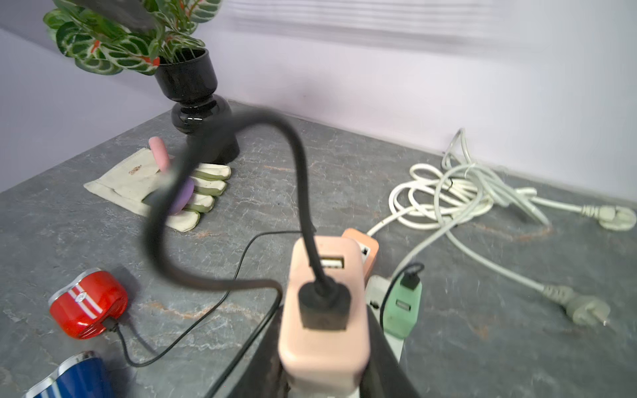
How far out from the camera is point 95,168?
1.503 feet

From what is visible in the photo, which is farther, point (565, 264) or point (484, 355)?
point (565, 264)

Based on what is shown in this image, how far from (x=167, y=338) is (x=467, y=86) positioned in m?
0.571

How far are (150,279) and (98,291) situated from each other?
0.163ft

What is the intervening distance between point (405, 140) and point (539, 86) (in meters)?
0.226

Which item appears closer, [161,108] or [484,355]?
[484,355]

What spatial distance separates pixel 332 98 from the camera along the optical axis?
552 mm

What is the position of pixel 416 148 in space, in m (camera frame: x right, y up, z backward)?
(0.212, 0.092, -0.490)

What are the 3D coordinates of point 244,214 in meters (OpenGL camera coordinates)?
(-0.124, -0.032, -0.367)

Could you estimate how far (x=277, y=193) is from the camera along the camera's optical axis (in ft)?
1.311

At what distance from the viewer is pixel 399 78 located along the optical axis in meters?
0.453

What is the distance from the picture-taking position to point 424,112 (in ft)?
1.528

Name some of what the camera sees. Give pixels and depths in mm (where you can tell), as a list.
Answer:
- potted plant (192, 90): 362 mm
- black cable (303, 192)
- pink USB adapter (323, 334)

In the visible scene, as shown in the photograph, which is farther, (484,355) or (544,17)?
(544,17)

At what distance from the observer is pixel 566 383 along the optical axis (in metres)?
0.215

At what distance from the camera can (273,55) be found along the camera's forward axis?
1.842 feet

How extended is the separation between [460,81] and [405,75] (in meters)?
0.098

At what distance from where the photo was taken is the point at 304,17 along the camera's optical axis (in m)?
0.481
